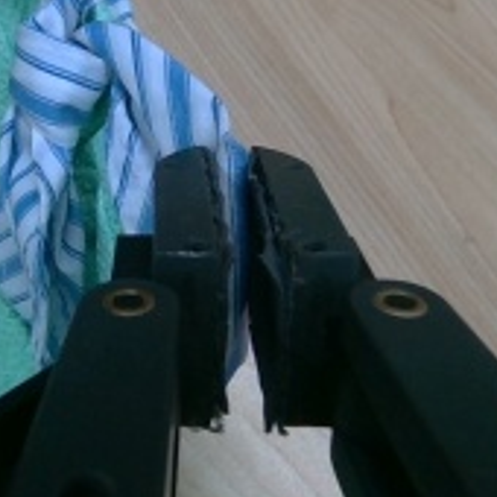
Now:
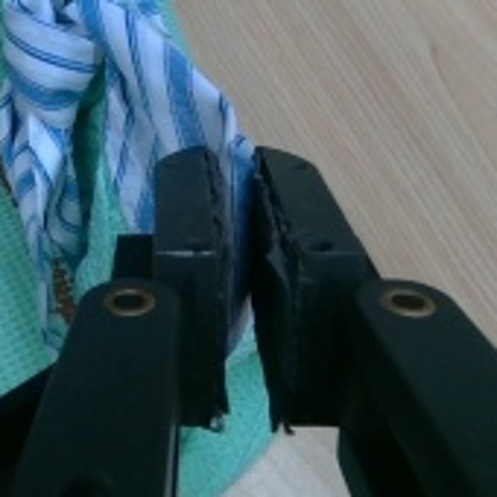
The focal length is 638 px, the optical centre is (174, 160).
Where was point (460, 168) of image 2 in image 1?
[420, 222]
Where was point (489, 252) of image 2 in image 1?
hidden
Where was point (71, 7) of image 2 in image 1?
moved
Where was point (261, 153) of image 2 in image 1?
on the gripper
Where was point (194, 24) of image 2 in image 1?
hidden
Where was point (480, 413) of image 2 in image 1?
on the gripper
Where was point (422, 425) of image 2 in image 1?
on the gripper
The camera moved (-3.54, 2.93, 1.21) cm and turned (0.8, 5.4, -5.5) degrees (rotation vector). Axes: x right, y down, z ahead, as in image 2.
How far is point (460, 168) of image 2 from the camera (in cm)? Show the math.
Match in image 1: (420, 222)
Lens distortion: small
With the camera's turn undone = (420, 222) rotated by (-0.8, -5.4, 5.5) degrees = (346, 249)
Shift in x = 346 − 460 = -114 px
Pixels from centre = 346 − 174 = 172 px
Depth = (focal length × move right − pixels from centre × move ahead) ÷ shift = (638 × (-3.54) − 172 × 1.21) ÷ (-114) = (-2258.52 − 208.12) ÷ (-114) = -2466.64 ÷ (-114) = 21.6 cm
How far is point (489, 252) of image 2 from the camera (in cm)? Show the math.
Match in image 1: hidden, so can't triangulate
Estimated depth ≈ 20.5 cm
